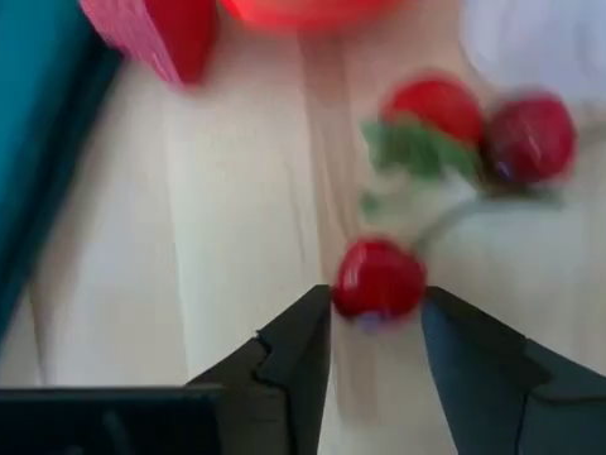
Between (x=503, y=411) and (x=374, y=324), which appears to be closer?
(x=503, y=411)

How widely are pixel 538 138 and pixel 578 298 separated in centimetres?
4.7

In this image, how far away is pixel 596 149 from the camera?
100mm

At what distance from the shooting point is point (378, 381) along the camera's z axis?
0.113 metres

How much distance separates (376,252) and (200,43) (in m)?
0.075

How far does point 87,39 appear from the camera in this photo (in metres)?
0.123

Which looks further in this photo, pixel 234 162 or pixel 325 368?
pixel 234 162

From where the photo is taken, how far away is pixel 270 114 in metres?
0.121

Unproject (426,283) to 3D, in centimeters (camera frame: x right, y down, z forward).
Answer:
(3.3, 1.5, 10.8)

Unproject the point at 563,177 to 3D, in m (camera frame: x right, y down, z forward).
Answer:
(0.069, -0.013, 0.102)

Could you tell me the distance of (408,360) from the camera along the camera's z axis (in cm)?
11.1

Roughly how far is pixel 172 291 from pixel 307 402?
0.069 meters

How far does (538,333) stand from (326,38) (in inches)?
3.96

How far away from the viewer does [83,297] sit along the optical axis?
13.4cm

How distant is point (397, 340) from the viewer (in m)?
0.112

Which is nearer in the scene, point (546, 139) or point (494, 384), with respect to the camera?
point (494, 384)

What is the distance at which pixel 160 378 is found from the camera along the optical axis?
12.8 cm

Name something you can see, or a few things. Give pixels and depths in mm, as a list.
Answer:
- small red cherry (378, 281): 99 mm
